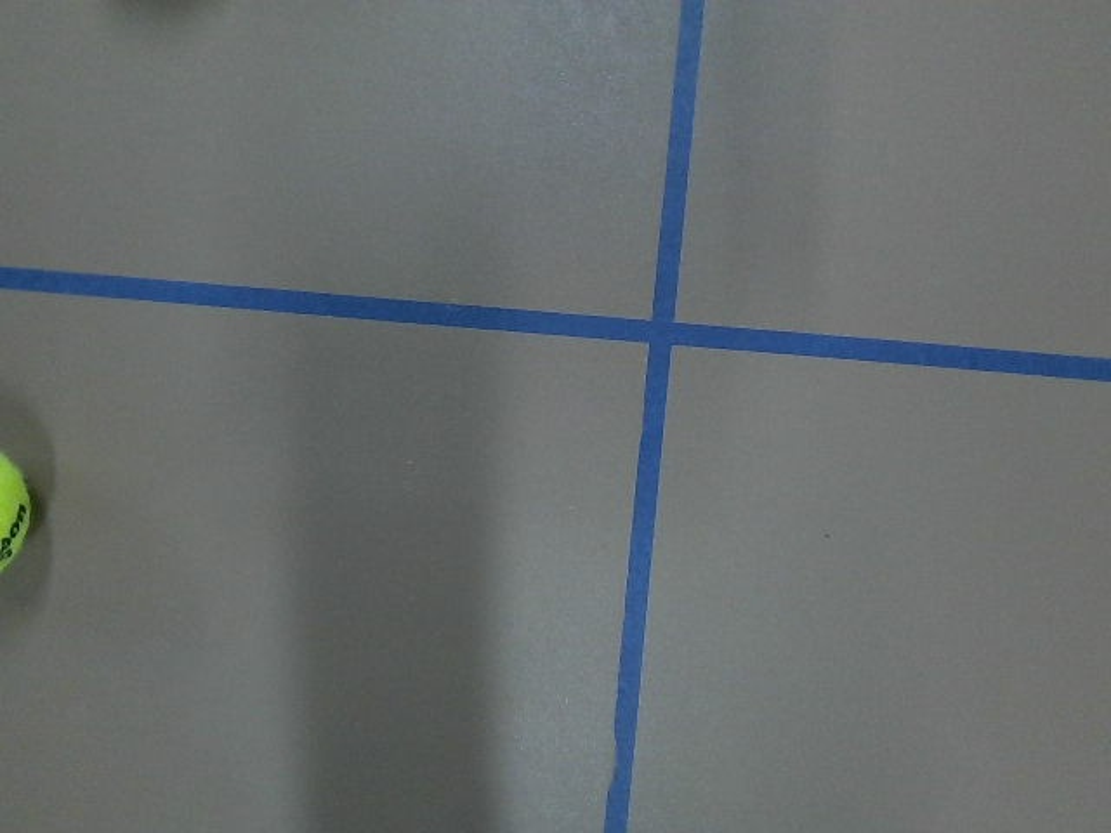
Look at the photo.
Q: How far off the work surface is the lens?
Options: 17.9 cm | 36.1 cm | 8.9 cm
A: 36.1 cm
